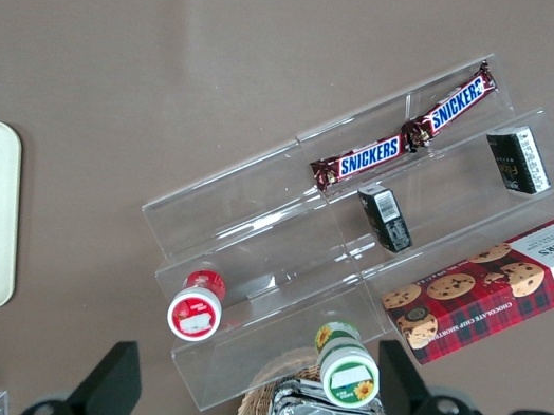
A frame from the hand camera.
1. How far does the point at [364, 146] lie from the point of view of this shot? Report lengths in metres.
0.515 metres
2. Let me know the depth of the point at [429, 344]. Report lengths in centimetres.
37.3 centimetres
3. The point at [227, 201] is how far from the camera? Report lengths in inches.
22.7 inches
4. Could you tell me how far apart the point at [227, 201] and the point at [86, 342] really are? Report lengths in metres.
0.283 metres
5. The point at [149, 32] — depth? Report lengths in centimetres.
54.8 centimetres
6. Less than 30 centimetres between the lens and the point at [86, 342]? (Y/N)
N
